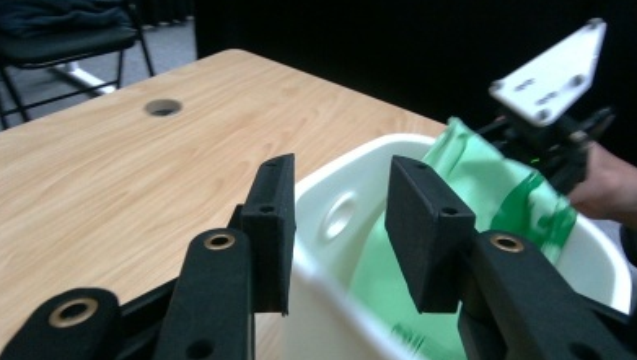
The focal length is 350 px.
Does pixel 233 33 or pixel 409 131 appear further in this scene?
pixel 233 33

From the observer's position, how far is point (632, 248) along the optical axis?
38.3cm

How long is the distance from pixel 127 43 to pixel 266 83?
0.799 m

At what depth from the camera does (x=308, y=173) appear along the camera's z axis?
415mm

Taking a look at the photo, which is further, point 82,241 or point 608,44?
point 608,44

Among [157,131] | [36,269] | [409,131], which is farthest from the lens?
[409,131]

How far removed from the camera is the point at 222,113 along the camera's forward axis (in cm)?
48.8

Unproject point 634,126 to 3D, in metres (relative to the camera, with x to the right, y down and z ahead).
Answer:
(0.936, -0.160, 1.064)

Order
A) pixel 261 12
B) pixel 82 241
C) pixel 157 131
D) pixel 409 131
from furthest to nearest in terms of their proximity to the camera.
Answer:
pixel 261 12 → pixel 409 131 → pixel 157 131 → pixel 82 241

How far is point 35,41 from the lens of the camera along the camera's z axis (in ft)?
3.098

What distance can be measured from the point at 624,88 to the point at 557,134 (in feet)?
3.440

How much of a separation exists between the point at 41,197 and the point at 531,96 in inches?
17.15

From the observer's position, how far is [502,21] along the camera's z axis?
42.01 inches

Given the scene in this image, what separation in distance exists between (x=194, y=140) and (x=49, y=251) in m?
0.194

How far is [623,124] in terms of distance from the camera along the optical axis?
1073 millimetres

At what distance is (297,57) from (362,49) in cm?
28.6

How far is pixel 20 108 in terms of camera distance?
958mm

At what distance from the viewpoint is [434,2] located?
1126mm

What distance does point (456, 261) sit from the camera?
0.079 m

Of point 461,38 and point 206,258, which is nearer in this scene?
point 206,258

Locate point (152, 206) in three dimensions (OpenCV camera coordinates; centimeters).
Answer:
(-16.3, 2.6, 34.1)

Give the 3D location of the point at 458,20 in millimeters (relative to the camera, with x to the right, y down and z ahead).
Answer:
(444, -507, 1118)
